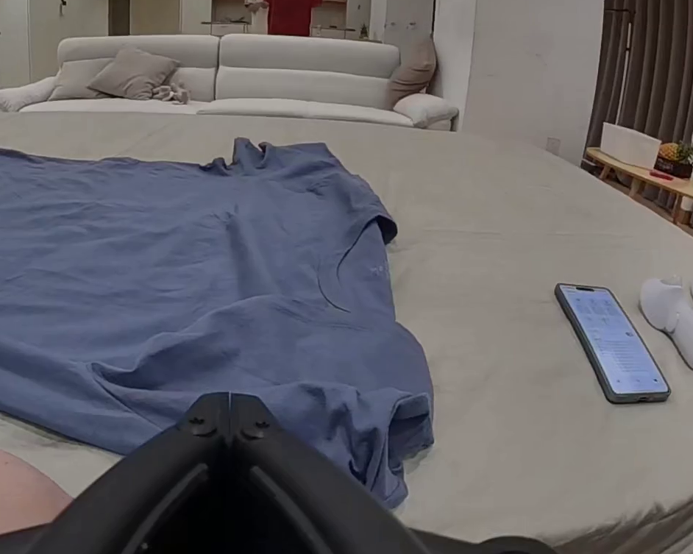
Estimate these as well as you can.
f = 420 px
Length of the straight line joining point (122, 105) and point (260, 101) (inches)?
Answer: 30.6 inches
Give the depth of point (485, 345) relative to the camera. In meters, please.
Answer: 0.347 meters
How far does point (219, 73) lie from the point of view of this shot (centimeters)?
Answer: 228.0 centimeters
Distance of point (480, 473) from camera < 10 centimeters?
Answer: no
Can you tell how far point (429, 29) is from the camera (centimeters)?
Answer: 344.3 centimeters
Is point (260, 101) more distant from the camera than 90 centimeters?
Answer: yes
